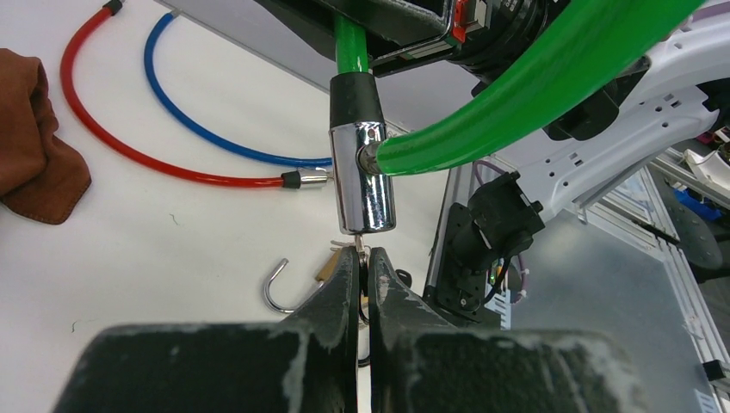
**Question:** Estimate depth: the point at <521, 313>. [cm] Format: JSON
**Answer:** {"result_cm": 53.2}

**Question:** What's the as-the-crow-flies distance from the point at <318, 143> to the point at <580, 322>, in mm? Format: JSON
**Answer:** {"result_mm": 491}

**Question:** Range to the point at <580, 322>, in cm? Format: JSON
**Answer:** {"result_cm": 56.8}

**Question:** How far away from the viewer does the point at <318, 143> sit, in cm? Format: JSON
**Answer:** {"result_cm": 58.7}

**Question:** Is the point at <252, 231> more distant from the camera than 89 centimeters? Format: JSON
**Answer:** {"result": false}

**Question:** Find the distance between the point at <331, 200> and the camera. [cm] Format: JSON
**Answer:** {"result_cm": 52.0}

